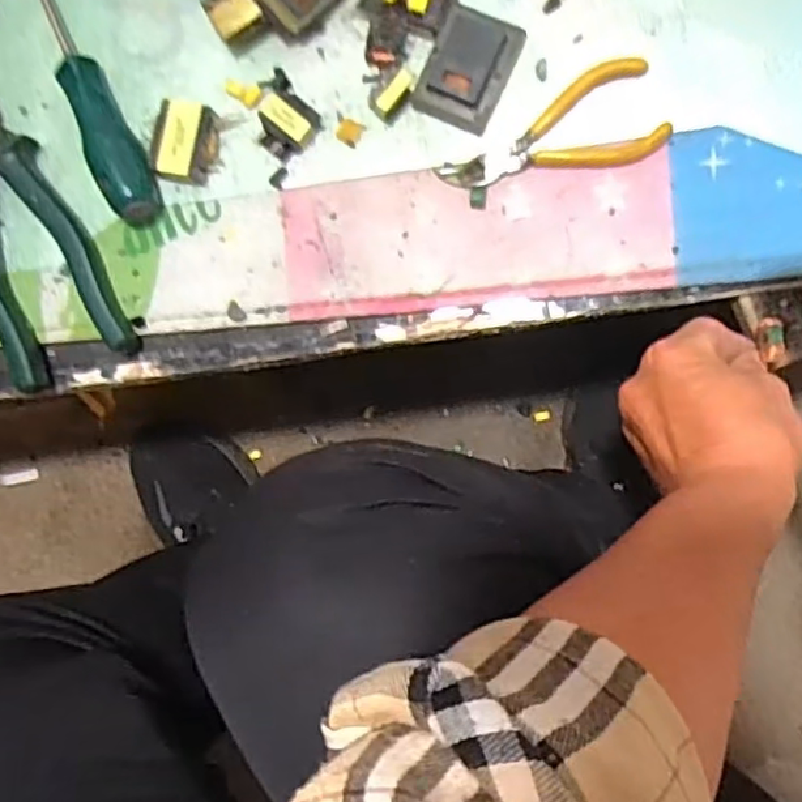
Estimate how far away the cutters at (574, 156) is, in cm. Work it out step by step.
Endpoints: (435, 173), (671, 125)
True span ≈ 12.5 cm
Apparent span = √((671 − 435)² + (173 − 125)²) = 241 px
Focal length ≈ 810 px
Depth = focal length × true span ÷ apparent span = 810 × 12.5 ÷ 241 = 42.0 cm
